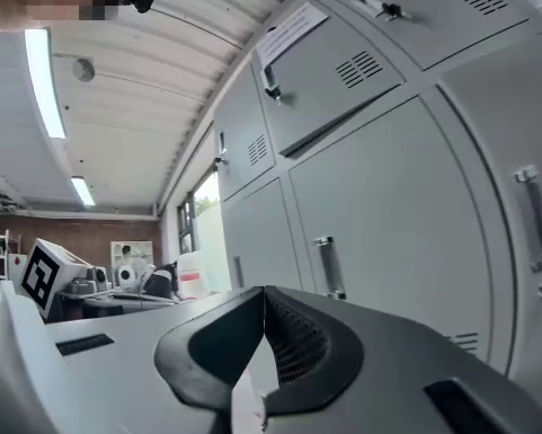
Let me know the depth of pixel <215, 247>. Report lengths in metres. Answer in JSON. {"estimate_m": 2.410}
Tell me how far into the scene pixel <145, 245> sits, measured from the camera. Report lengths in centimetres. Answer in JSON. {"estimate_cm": 370.6}
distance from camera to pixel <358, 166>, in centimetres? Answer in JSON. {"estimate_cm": 23.7}
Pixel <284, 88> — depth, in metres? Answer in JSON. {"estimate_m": 0.321}
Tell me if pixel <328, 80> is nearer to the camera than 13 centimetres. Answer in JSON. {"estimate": false}
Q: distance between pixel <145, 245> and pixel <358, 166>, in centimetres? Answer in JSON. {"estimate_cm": 483.2}
